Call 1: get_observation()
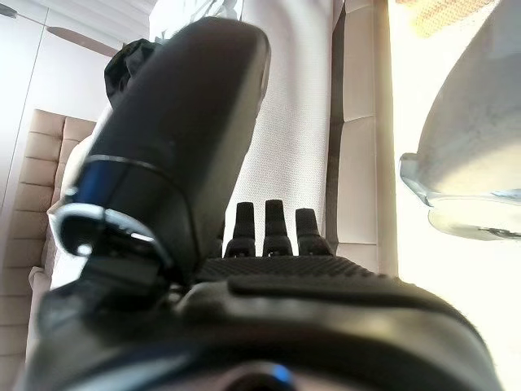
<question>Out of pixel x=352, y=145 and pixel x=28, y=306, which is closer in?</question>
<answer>Pixel x=352, y=145 is in front.</answer>
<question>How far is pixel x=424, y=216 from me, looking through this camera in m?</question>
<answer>Somewhere near 0.535 m.</answer>
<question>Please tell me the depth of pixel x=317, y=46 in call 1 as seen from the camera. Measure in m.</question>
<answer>The camera is 0.448 m from pixel x=317, y=46 in call 1.</answer>
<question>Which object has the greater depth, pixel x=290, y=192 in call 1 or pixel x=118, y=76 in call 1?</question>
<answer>My answer is pixel x=118, y=76 in call 1.</answer>
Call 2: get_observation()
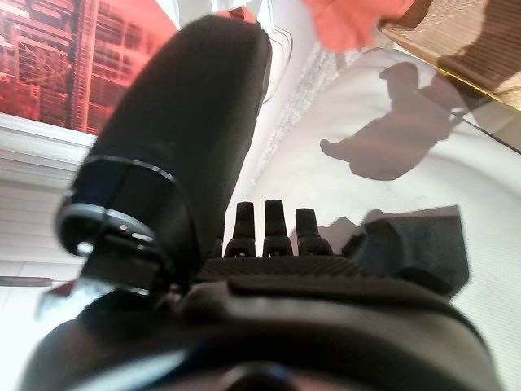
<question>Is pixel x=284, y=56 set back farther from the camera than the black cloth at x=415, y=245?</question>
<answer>Yep.</answer>
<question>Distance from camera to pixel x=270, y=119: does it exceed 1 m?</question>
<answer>Yep.</answer>
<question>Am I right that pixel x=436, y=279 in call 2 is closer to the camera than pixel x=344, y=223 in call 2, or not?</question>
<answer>Yep.</answer>
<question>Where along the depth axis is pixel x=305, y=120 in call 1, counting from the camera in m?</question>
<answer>It's roughly 0.425 m from the lens.</answer>
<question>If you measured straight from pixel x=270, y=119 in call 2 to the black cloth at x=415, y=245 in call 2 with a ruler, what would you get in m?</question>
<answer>Roughly 1.611 m in a straight line.</answer>
